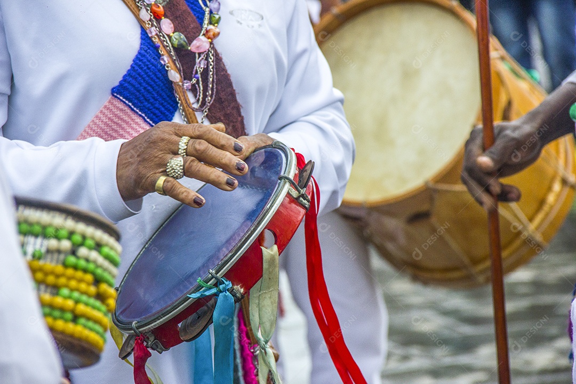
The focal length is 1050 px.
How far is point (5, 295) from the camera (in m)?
0.762
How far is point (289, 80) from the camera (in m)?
1.299
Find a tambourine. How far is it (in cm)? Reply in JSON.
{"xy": [210, 250], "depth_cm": 107.4}
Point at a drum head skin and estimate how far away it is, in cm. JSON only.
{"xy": [198, 240], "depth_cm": 110.5}
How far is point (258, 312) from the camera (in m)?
1.084
